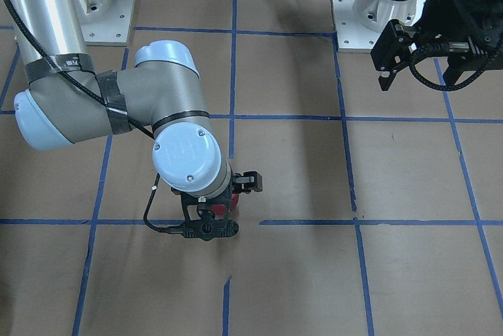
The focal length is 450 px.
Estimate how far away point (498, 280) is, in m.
0.823
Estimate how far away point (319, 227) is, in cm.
86.0
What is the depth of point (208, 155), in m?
0.523
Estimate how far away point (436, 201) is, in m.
0.900
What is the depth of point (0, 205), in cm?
85.1
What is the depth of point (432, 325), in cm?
77.9
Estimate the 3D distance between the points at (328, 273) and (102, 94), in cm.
49.8
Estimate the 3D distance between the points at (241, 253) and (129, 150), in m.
0.312
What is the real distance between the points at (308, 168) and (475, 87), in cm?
45.2
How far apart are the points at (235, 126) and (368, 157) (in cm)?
28.3
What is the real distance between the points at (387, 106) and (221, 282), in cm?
51.9
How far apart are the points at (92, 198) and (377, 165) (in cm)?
56.6
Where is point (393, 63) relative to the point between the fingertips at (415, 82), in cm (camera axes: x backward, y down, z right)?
5.6, -1.4, -4.5
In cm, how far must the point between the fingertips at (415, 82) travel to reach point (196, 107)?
28.9
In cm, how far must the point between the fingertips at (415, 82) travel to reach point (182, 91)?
30.4
